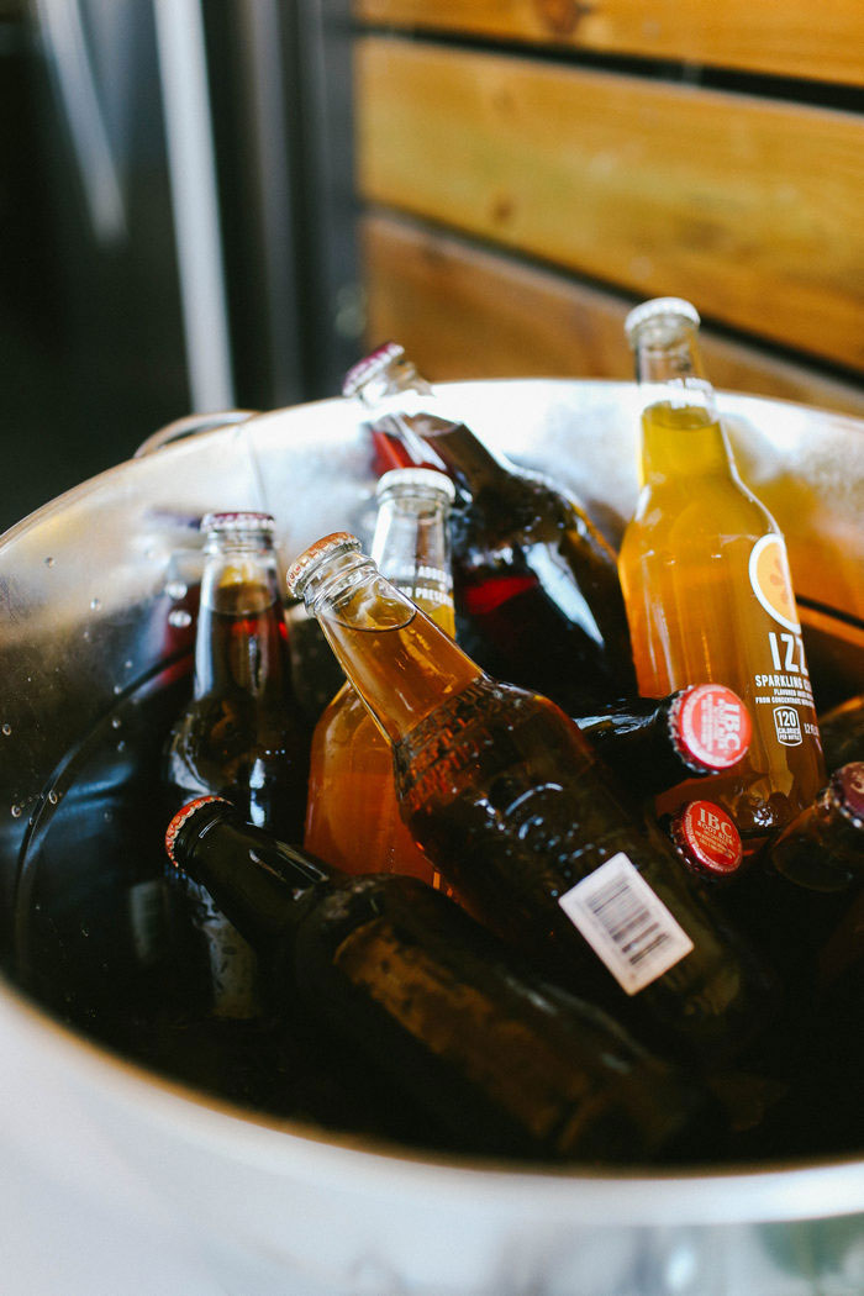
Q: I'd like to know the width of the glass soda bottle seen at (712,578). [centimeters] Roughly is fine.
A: roughly 7 cm
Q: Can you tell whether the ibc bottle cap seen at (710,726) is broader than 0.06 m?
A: no
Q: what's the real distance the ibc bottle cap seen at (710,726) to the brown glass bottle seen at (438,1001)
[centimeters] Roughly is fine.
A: roughly 13 cm
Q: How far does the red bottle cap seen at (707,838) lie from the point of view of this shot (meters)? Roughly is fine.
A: roughly 0.55 m
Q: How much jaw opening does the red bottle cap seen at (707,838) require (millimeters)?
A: roughly 28 mm
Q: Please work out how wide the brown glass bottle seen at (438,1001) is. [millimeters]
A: roughly 52 mm
